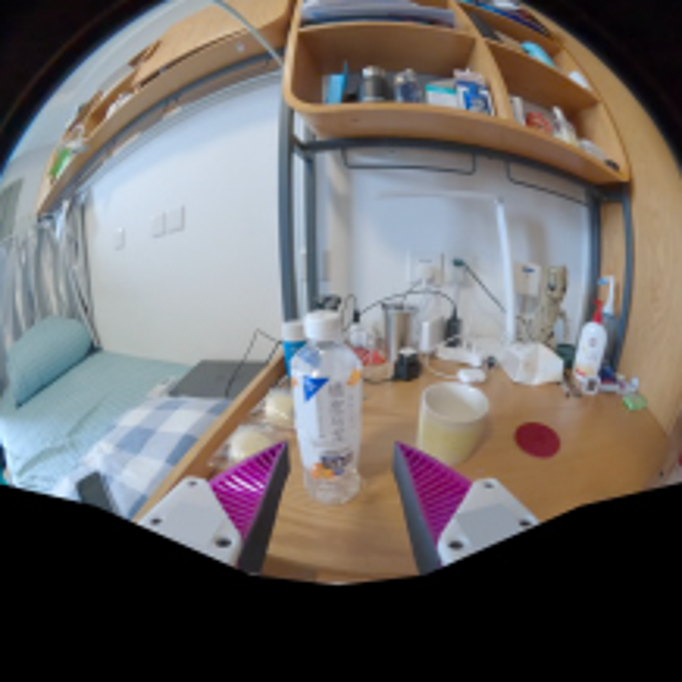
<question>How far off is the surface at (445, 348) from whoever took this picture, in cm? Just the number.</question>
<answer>66.1</answer>
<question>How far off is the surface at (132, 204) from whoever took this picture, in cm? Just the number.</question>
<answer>75.2</answer>
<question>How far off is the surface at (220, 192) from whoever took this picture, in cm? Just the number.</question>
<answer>70.0</answer>
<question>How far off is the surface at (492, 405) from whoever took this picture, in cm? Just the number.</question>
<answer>46.8</answer>
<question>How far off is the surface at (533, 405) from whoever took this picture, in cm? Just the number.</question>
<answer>44.5</answer>
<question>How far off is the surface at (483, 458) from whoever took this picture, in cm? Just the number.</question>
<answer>34.5</answer>
